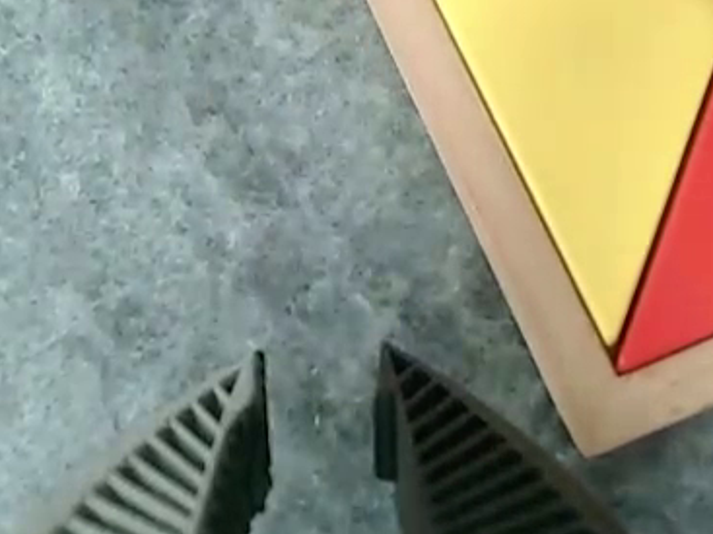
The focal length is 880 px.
Question: How far would I have to move to get from the point at x=595, y=404 to the point at x=276, y=340 in a straight line? Use millimetres. Leave out the unit.
Answer: 49

Question: Camera distance of the point at x=276, y=340? Use millimetres. Leave out the unit.
Answer: 139

Question: Measure the point at x=12, y=131 to the point at x=362, y=167, straight line. Use millimetres. Leave out the unit.
Answer: 60

Question: Please determine how far apart the point at x=572, y=354 and the point at x=414, y=233 are. Use millimetres. Leave out the unit.
Answer: 30

